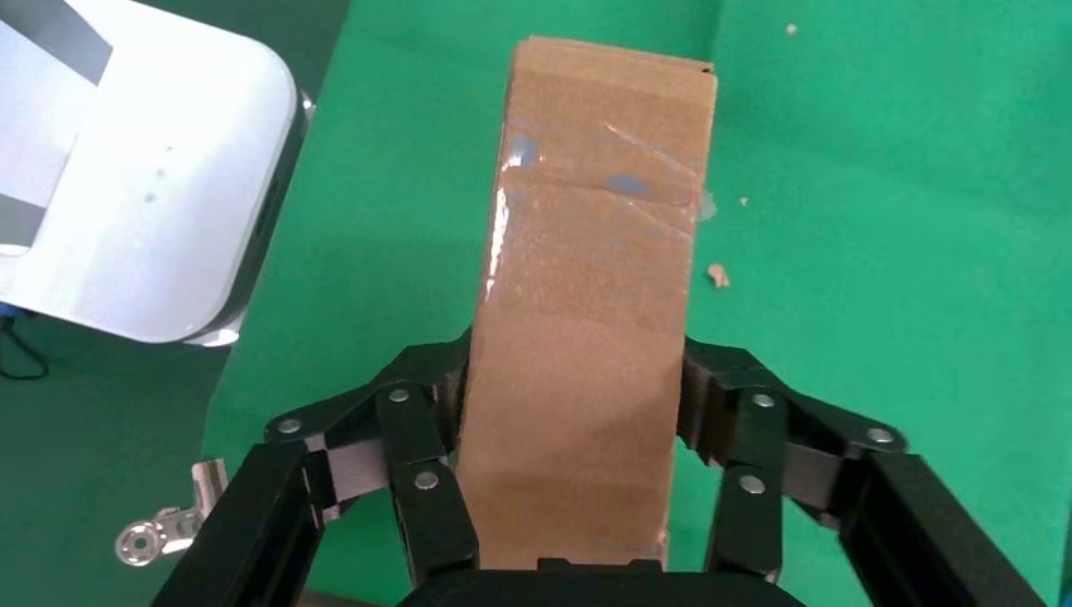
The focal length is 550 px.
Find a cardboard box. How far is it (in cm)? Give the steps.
Location: (578, 329)
Edge pixels: (479, 298), (684, 321)
Apparent size = sqrt((684 - 479)^2 + (321 - 298)^2) = 206 px
Actual size: about 4.9 cm
Distance from the camera = focal length * actual size / apparent size = 550 * 4.9 / 206 = 13.1 cm
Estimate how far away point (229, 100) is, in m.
0.418
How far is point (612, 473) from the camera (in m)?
0.131
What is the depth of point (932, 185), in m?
0.399
